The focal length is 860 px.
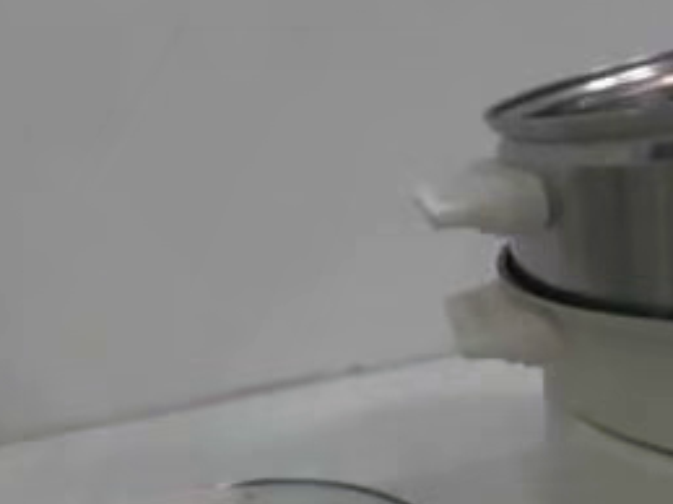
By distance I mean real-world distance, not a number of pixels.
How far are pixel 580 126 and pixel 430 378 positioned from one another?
40.7 centimetres

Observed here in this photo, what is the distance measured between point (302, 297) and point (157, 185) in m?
0.156

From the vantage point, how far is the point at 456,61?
71.1cm

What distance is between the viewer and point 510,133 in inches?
14.78

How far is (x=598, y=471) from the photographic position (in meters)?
0.371

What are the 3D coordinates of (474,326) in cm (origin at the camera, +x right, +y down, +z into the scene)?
(6.1, 3.4, 40.0)

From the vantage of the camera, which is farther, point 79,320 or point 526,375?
point 79,320

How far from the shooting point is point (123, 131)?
70.6 cm

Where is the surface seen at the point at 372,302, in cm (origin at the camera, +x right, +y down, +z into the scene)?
(2.8, 4.4, 74.4)

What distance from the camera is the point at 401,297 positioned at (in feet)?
2.444

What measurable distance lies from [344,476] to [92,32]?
406mm

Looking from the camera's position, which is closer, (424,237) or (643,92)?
(643,92)

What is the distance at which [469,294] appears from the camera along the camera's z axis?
1.444 feet

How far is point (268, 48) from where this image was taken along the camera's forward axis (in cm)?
70.1

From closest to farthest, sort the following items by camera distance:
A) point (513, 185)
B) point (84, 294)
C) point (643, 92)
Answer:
point (513, 185)
point (643, 92)
point (84, 294)

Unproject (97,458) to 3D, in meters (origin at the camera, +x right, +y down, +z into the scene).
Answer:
(-0.193, 0.166, 0.660)

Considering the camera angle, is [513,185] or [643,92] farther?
[643,92]

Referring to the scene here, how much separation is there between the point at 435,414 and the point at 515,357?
266mm

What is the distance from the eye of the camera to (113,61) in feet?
2.281

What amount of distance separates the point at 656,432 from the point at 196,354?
47.2 cm

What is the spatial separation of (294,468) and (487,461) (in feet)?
0.423

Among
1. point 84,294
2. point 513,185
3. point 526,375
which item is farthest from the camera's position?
point 84,294

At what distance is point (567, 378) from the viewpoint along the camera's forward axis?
37.5 cm
